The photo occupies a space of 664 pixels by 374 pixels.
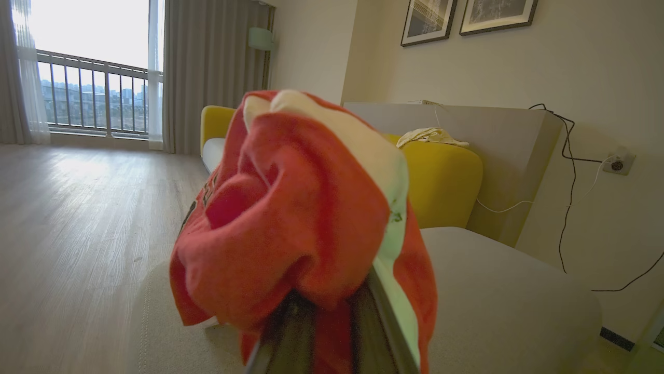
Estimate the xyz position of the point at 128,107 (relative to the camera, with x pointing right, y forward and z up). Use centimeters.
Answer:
(-238.4, 296.2, 93.7)

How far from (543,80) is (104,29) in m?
3.940

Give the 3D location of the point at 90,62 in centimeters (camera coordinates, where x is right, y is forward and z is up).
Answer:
(-258.1, 264.3, 134.1)

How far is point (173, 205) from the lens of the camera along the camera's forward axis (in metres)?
1.611

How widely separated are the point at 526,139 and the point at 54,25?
13.425ft

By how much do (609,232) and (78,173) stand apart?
3.156m

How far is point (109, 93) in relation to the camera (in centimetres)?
281.3

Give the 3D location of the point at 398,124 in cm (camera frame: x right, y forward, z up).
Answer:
(42.2, 161.4, 39.1)

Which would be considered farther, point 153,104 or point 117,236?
point 153,104

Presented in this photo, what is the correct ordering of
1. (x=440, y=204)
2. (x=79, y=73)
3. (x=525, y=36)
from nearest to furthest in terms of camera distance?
1. (x=440, y=204)
2. (x=525, y=36)
3. (x=79, y=73)

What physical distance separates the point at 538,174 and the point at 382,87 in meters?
1.442

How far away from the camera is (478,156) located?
1.205 m

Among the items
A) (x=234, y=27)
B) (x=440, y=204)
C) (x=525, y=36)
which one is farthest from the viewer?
(x=234, y=27)

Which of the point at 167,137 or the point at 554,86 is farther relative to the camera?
the point at 167,137

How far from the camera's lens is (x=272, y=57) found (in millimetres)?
3527

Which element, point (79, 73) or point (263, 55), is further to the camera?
point (263, 55)

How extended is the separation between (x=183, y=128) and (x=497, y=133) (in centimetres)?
334.0

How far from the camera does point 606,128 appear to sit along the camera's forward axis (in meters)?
1.032

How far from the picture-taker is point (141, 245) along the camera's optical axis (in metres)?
1.151

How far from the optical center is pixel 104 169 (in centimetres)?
207.2

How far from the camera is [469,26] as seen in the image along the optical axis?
5.248 feet

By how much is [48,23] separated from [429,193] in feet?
12.636

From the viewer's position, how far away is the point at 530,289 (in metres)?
0.612
